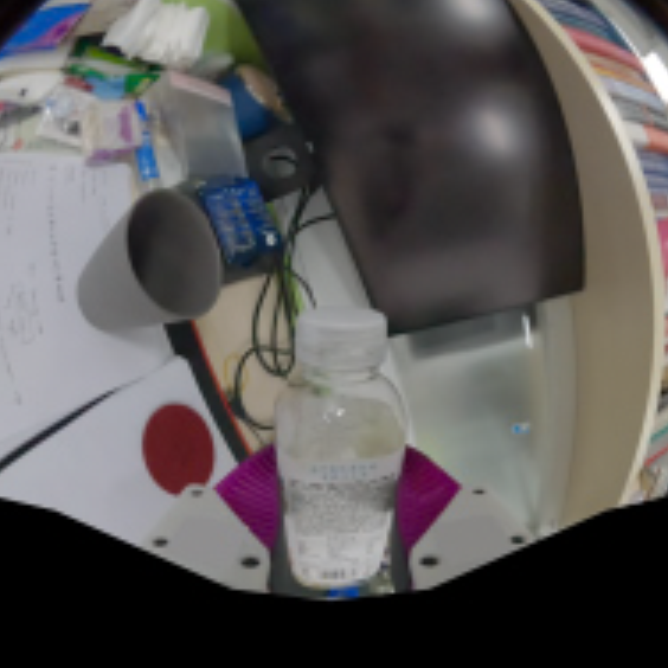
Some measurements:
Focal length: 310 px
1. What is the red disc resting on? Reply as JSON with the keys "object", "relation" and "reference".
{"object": "red disc", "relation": "on", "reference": "white sheet"}
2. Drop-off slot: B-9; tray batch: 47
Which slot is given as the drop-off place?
Slot B-9
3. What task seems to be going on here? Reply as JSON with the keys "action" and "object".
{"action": "gripping or holding", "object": "clear bottle with a whitish cap"}
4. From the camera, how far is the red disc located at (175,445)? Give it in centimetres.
Approx. 23.8 cm.
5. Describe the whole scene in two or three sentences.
A gripper with purple ribbed fingers is at a cluttered desk, with a clear capped bottle between its fingers. Around it are a grey cup, papers, a red disc, black cables and a large dark screen. Small packets and other clutter fill the upper left, and colourful items line the right edge.
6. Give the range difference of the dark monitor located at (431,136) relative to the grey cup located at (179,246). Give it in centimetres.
Approx. 7.0 cm.
